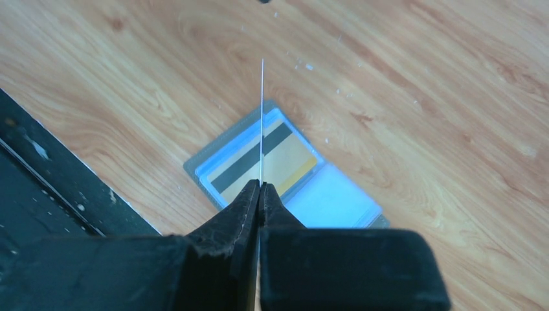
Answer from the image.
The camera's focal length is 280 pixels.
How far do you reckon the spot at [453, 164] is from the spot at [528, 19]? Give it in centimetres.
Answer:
21.9 cm
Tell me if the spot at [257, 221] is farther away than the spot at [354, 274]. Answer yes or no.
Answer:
Yes
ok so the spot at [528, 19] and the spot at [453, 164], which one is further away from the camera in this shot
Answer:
The spot at [528, 19]
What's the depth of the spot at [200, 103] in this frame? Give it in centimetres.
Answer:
26.4 cm
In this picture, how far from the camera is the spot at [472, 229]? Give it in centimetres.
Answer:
25.9 cm
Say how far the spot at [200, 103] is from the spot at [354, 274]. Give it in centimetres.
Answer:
25.3 cm
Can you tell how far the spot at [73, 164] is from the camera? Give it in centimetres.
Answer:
24.2 cm
